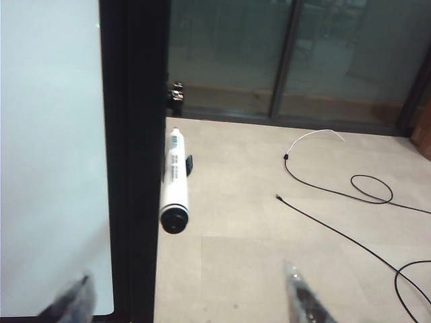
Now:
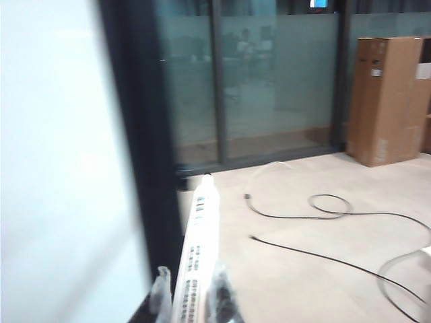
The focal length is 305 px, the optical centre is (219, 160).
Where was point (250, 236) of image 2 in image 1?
[277, 196]
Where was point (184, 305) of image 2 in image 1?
moved
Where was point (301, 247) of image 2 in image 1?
[325, 221]
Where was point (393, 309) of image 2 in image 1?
[399, 308]
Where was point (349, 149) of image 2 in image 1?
[415, 136]
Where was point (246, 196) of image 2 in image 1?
[286, 156]
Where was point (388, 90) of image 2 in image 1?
out of view
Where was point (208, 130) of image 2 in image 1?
[266, 79]
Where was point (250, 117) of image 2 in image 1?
[315, 75]
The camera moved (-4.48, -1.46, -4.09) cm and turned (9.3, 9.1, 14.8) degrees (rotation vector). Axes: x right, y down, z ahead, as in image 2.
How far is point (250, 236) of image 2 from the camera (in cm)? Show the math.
In image 1: (277, 196)
Lens distortion: small
With the camera's turn undone = (277, 196) rotated by (-9.3, -9.1, -14.8) degrees = (243, 236)
Disparity in x = 243 - 250 = -7 px, too small to triangulate
Estimated depth ~ 169.3 cm
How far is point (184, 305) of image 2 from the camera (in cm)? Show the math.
In image 1: it moved, so can't triangulate
Estimated depth ~ 9.4 cm
